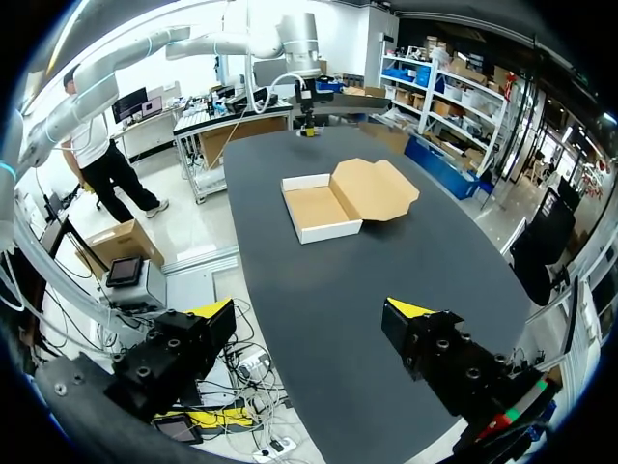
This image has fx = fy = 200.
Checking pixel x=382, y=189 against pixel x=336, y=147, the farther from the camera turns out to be pixel x=336, y=147.
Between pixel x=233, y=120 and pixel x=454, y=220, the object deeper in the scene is pixel x=233, y=120.
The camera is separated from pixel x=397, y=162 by 741 millimeters.
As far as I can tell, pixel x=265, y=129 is 1583 millimeters from the camera.
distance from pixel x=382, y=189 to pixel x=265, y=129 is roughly 1475 millimeters
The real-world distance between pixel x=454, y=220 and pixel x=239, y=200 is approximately 646 millimeters.
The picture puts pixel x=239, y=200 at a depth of 531 millimeters.
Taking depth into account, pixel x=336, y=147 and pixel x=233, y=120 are 968 millimeters apart.
